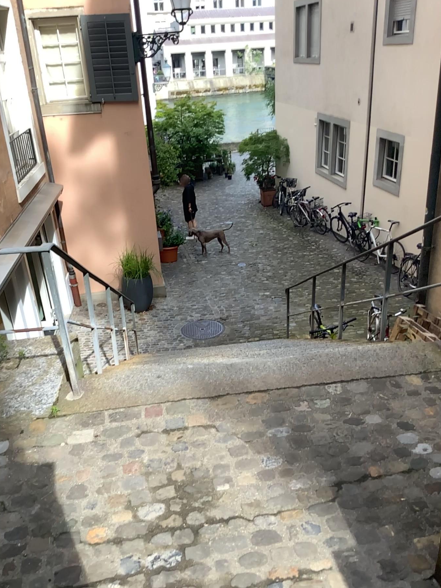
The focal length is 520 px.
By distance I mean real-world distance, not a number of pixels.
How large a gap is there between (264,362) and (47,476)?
1.42 meters

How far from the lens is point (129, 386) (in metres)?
3.06

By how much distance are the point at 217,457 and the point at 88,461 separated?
0.61 metres

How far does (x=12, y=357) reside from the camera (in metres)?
3.38

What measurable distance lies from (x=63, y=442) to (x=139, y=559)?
0.81m

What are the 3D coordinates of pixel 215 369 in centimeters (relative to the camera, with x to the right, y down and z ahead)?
(-3, 46, 316)

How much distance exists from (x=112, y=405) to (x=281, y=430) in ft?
3.01

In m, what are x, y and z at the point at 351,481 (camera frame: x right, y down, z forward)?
(0.57, 0.82, 2.25)

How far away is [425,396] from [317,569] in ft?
4.12

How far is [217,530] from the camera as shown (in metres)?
2.06

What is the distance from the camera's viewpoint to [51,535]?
2068 mm

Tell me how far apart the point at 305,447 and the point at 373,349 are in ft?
3.26

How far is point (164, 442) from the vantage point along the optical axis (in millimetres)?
2545

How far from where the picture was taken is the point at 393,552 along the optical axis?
1.93m

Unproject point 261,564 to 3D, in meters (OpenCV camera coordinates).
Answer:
(0.15, 0.99, 1.91)

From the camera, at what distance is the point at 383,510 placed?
2.10 metres

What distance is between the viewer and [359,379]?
2983 millimetres

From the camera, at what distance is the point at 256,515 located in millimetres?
2115
